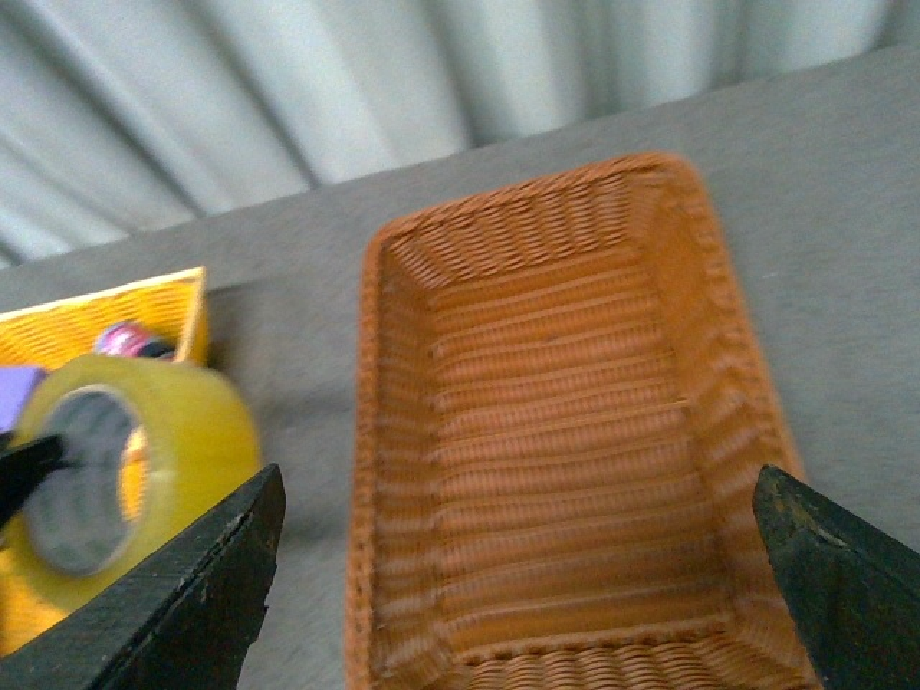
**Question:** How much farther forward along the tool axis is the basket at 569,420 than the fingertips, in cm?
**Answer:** That'd be 23.5 centimeters.

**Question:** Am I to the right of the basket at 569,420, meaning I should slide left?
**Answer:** No.

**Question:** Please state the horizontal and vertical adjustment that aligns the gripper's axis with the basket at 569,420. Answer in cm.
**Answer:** Move 6.4 centimeters to the right and 16.3 centimeters down.

